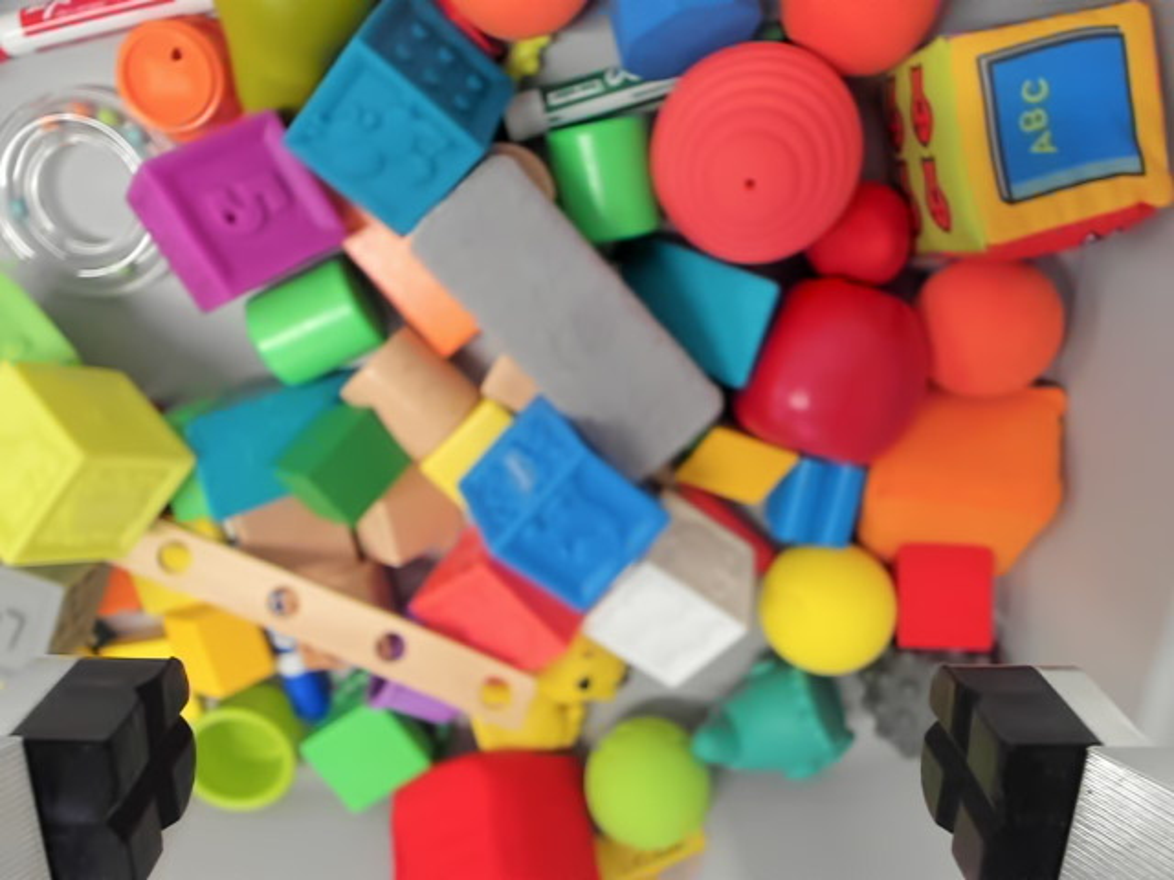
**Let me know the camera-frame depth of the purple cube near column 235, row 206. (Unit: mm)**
342 mm

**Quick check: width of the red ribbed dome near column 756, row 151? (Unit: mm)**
78 mm

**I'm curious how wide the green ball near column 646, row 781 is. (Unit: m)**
0.058 m

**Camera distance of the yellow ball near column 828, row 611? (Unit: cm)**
40.4 cm

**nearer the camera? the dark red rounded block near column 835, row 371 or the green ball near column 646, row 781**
the dark red rounded block

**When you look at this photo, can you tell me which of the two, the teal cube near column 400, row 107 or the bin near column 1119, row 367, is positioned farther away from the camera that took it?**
the bin

